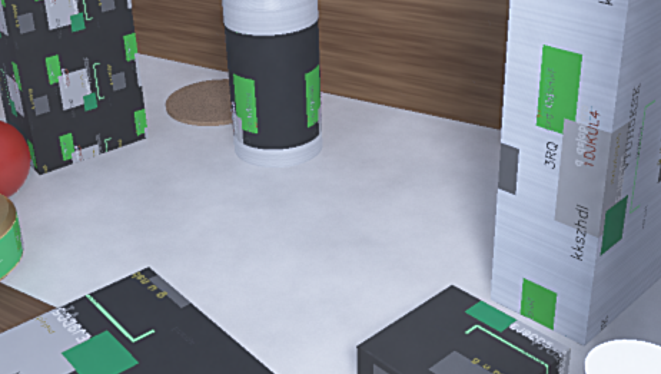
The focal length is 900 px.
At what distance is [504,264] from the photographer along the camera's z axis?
0.509m

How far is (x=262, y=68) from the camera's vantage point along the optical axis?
2.060ft

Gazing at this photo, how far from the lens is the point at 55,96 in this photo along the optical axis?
0.647 meters

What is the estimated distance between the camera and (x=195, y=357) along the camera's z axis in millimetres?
452

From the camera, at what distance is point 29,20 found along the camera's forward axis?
0.612 m

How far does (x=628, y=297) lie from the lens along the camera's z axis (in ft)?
1.694

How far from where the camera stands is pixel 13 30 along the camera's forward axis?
60.7 cm

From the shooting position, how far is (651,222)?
50.4 centimetres

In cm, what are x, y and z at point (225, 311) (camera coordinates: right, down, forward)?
(-6.1, 7.2, 52.2)

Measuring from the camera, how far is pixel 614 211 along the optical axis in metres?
0.463
